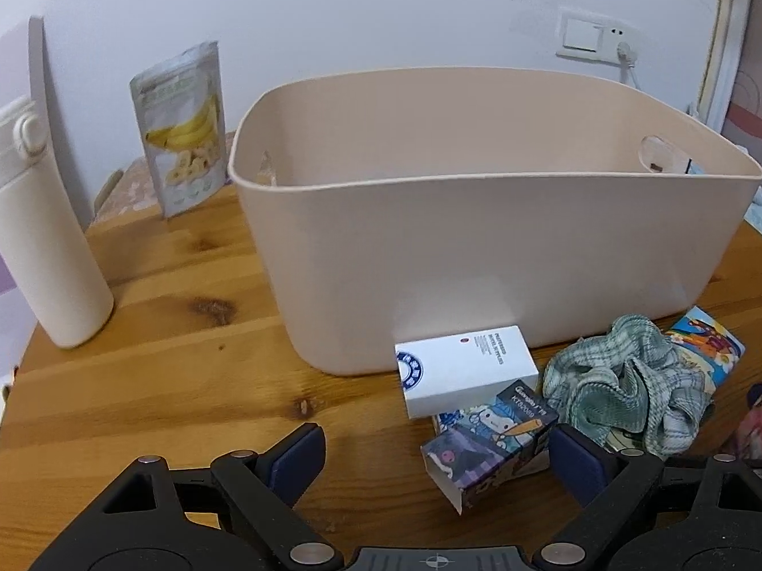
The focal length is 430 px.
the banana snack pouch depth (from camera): 289 mm
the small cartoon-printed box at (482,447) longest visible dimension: 53 mm
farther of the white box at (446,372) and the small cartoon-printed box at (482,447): The white box
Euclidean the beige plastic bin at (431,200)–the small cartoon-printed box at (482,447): 89 mm
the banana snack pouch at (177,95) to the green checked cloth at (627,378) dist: 409 mm
